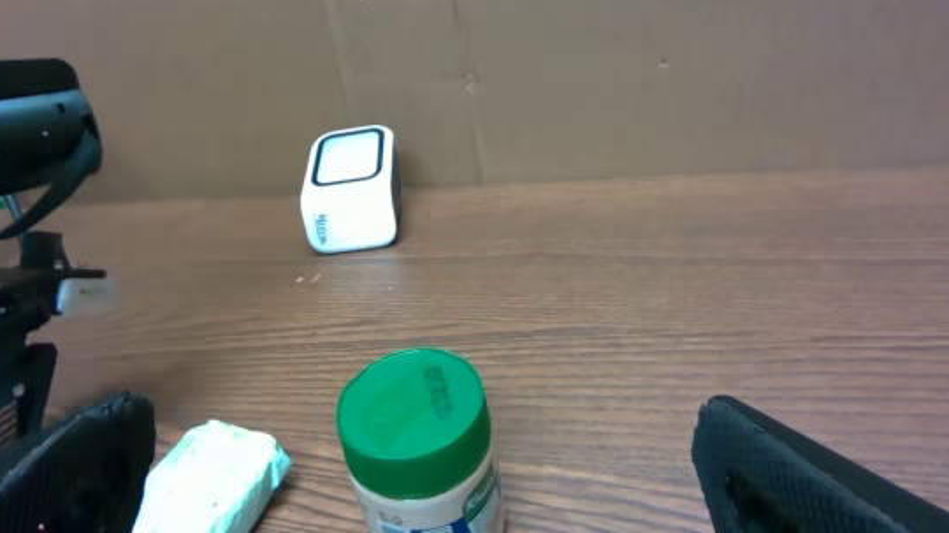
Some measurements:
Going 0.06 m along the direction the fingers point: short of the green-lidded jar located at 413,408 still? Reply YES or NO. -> YES
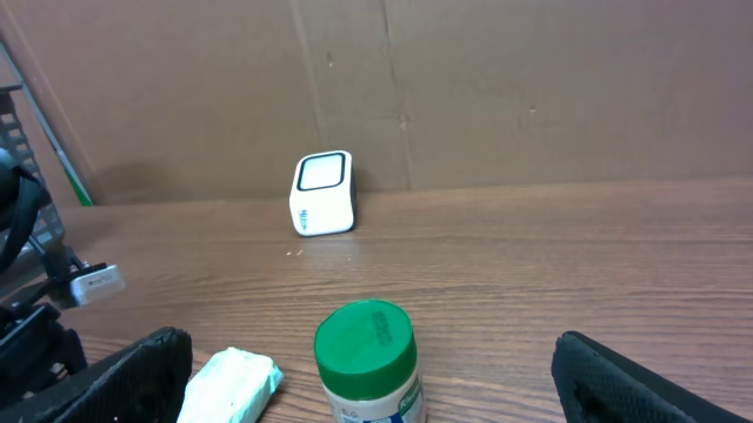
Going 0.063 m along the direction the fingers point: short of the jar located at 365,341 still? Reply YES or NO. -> YES
